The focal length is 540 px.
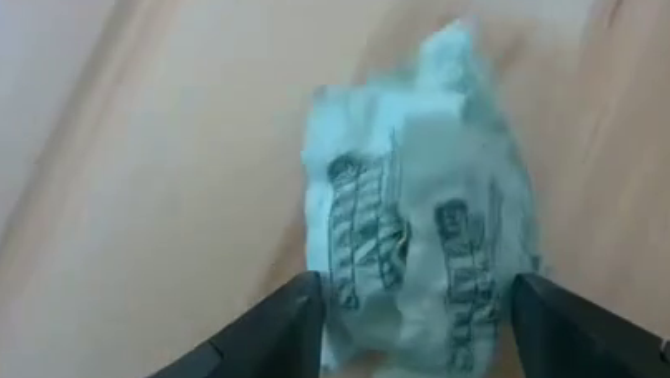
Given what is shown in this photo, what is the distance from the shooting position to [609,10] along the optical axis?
0.380 feet

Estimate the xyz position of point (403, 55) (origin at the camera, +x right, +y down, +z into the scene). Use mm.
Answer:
(15, -29, 118)

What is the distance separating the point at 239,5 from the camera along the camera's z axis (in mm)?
122

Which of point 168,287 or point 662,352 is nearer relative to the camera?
point 662,352

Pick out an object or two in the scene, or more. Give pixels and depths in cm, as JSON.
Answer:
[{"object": "wad", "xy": [332, 305], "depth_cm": 10.3}]

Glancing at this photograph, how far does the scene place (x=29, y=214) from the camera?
11.8cm

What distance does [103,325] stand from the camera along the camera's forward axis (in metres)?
0.114

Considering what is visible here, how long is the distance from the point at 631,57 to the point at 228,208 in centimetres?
9.3

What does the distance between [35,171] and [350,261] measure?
0.072m

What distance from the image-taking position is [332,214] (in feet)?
0.339

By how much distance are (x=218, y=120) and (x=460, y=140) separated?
52 mm

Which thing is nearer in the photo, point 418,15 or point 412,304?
point 412,304

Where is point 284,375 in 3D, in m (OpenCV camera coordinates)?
(-0.007, 0.026, 0.075)

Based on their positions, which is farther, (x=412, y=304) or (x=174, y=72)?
(x=174, y=72)

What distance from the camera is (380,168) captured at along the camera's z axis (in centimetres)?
10.1

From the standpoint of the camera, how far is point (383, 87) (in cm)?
10.9

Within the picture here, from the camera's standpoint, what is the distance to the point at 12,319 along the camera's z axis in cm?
11.5
